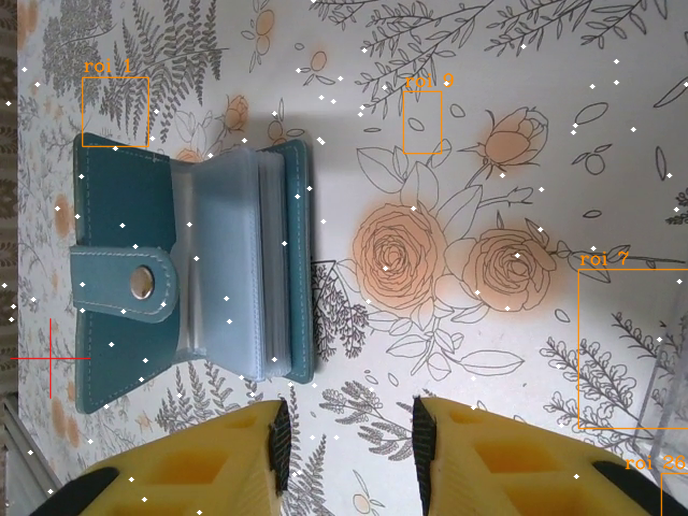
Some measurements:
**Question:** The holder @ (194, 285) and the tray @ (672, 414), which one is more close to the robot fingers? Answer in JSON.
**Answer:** {"result": "tray"}

